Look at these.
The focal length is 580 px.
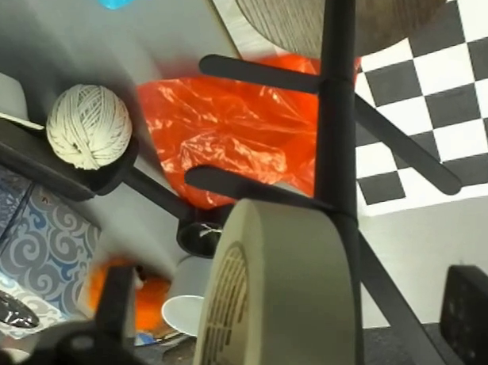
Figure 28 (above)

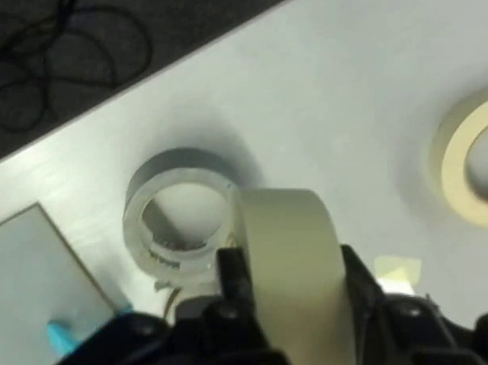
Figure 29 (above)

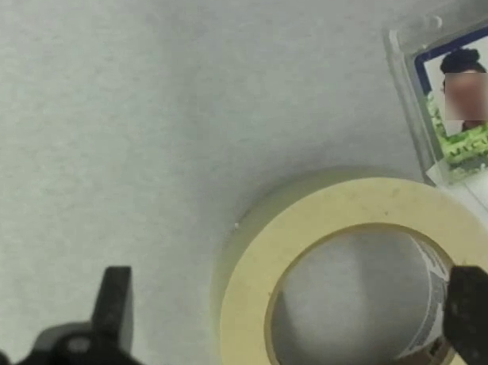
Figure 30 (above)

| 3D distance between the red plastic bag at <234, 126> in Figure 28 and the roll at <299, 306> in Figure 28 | 42.2 centimetres |
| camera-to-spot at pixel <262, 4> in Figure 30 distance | 22.2 centimetres |
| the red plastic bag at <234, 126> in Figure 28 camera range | 56.2 centimetres |
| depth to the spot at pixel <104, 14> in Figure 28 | 51.5 centimetres |
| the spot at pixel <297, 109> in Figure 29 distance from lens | 48.7 centimetres |
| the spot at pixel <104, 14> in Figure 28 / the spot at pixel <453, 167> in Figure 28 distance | 36.7 centimetres |
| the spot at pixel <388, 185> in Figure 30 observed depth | 21.7 centimetres |
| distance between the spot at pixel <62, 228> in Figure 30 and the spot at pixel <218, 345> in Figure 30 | 7.7 centimetres |
